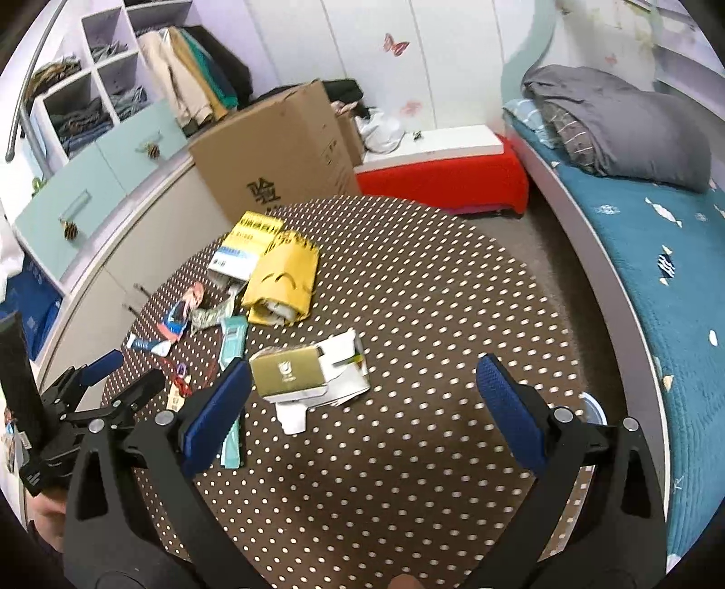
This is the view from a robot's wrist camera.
<question>Camera-to-cardboard box at (277, 159) range in meters? Tell me briefly. Don't guess: give 'N/A' if it isn't shown.</question>
<answer>About 0.791 m.</answer>
<question>Can you estimate how far point (427, 438) is from point (351, 439) in meters? Tell me briefly.</question>
<answer>About 0.051 m apart.</answer>
<question>Give the pixel coordinates of the yellow-white box. Don't guess: give 'N/A' if it isn't shown.</question>
<answer>(247, 247)</answer>
<question>Report the depth value at point (557, 163). [meters] Tell me briefly.</question>
<answer>Estimated at 0.778 m.</answer>
<question>Report the depth value at the teal wrapper. [meters] Tell me briefly. Don't guess: give 'N/A' if it isn't shown.</question>
<answer>Somewhere near 0.243 m.</answer>
